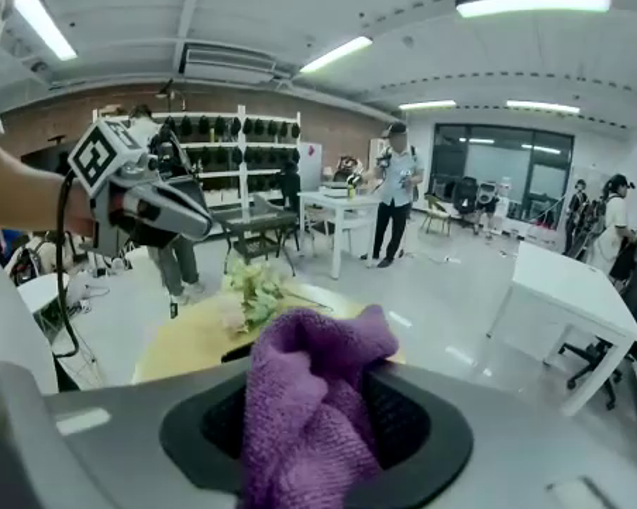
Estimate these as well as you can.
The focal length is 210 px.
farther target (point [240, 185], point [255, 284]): point [240, 185]
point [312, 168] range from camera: 12.6 ft
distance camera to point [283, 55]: 8.3 ft
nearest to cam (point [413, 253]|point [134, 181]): point [134, 181]
